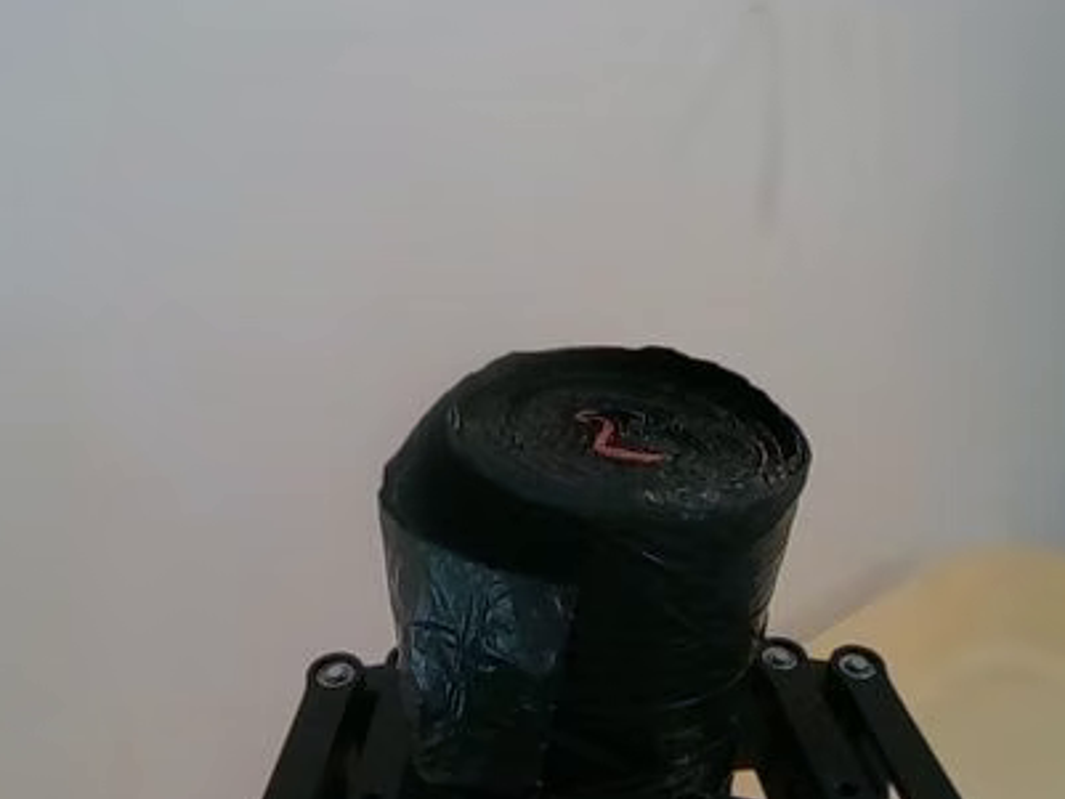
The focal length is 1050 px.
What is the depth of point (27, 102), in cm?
32.2
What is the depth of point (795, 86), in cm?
53.9
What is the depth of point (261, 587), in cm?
41.1
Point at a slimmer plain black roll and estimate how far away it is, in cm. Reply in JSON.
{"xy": [612, 630], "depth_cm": 11.0}
